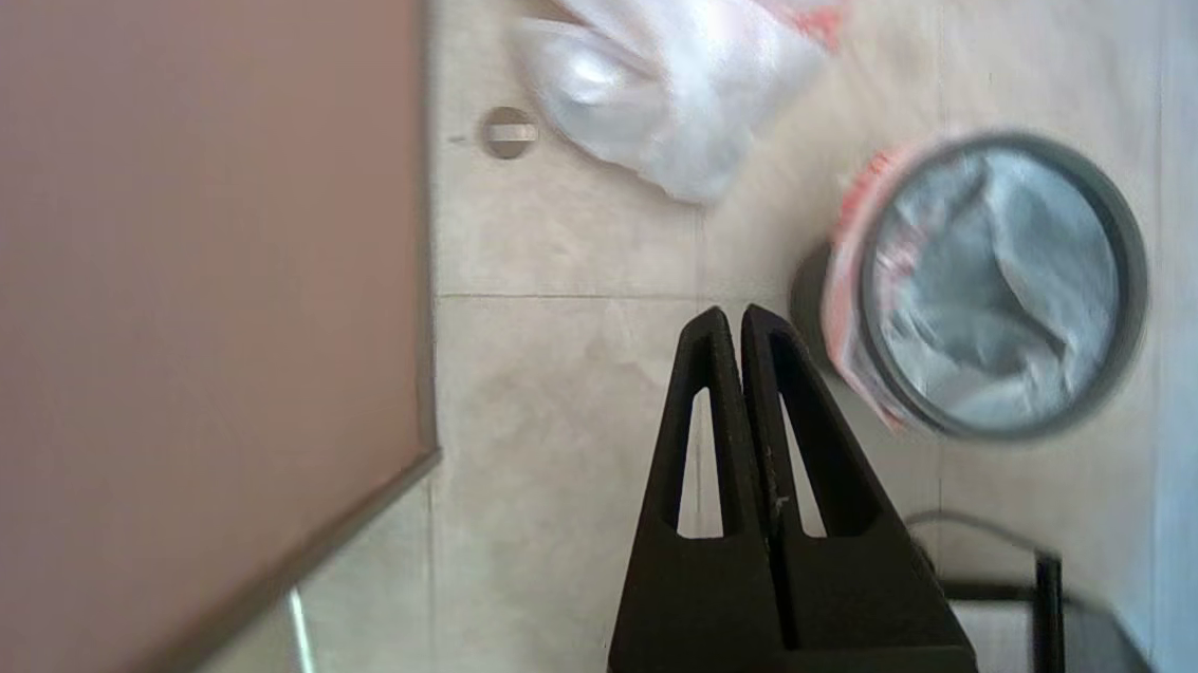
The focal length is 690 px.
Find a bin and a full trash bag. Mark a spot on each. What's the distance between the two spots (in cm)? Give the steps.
Bin: pixel (1132, 278), depth: about 56.1 cm
Full trash bag: pixel (674, 88), depth: about 64.5 cm
Offset in the image plane: about 42.5 cm
Depth offset = 64.5 - 56.1 = 8.4 cm
Straight-line distance = sqrt(offset in the image plane^2 + depth offset^2) = sqrt(42.5^2 + 8.4^2) = 43.3 cm
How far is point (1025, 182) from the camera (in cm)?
58.2
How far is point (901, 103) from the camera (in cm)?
83.7
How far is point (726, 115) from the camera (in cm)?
71.1
